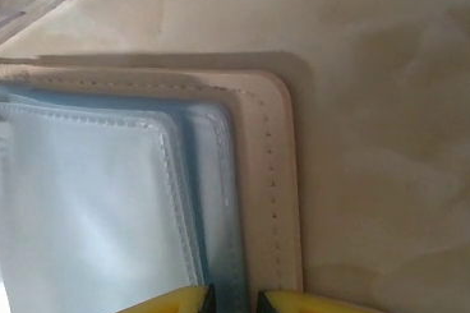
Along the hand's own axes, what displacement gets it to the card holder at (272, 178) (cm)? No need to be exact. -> right: 0, up: 3, forward: 0
